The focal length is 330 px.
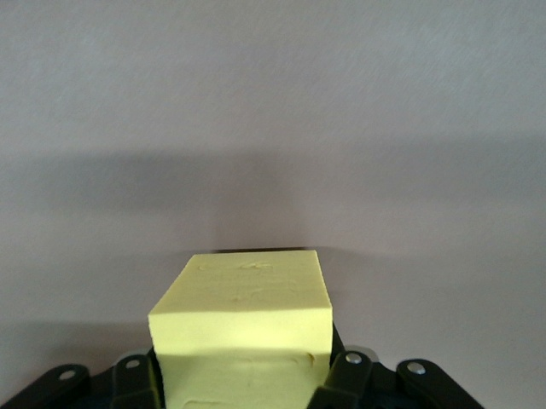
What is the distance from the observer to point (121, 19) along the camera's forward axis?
149 mm

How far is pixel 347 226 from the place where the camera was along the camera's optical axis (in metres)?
0.172

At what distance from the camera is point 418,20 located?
14.5 centimetres

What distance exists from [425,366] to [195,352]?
73mm

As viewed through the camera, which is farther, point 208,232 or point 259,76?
point 208,232

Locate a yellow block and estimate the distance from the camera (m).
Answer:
(242, 320), 0.104 m

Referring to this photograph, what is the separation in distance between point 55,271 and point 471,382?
0.250m

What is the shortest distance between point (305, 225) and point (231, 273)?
5.4 cm

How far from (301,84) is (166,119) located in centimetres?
6.7

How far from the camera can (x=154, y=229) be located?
0.576ft

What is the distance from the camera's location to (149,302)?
0.615 feet

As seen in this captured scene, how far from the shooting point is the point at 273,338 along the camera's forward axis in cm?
10.6

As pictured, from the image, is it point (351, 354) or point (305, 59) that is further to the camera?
point (305, 59)

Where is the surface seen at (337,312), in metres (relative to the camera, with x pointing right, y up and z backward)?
(0.035, -0.060, -0.186)

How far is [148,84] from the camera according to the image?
0.156m

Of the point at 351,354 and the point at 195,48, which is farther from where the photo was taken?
the point at 195,48

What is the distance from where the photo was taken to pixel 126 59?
15.4 cm

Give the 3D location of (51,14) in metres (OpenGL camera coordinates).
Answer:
(-0.103, 0.088, -0.150)
